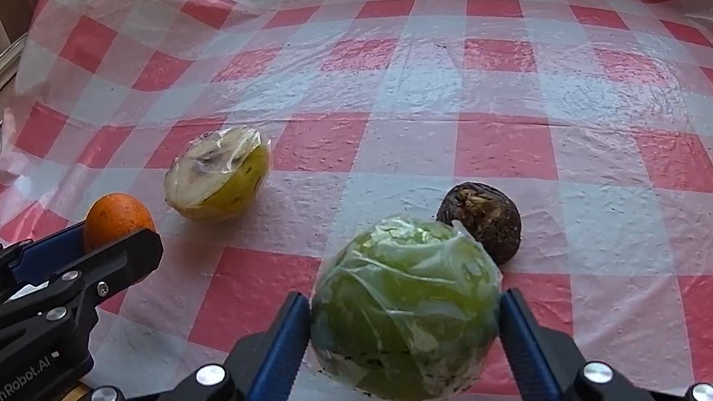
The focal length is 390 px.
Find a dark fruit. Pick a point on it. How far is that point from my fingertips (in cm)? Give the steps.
Where the fingertips would meet: at (409, 309), depth ≈ 12.9 cm
Dark fruit: at (482, 209), depth ≈ 15.9 cm
Ahead = object depth - fingertip depth = 15.9 - 12.9 = 3.0 cm
Right of the fingertips ≈ 3.1 cm
Down from the fingertips ≈ -3.3 cm
Total distance = √(ahead² + right² + down²) = √(3.0² + 3.1² + (-3.3)²) = 5.4 cm
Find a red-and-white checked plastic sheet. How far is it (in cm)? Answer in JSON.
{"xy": [676, 81], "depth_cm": 25.5}
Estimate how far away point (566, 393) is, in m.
0.07
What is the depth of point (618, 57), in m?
0.28
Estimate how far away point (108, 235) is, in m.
0.13
